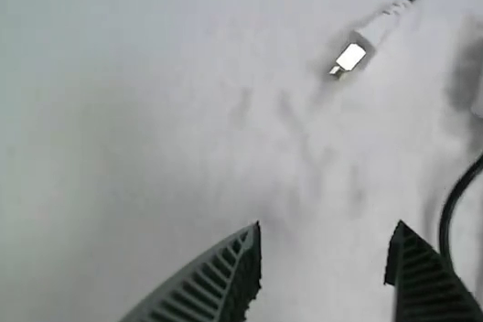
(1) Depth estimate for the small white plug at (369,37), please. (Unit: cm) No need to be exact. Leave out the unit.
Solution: 16
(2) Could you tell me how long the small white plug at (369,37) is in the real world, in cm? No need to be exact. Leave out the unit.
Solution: 4
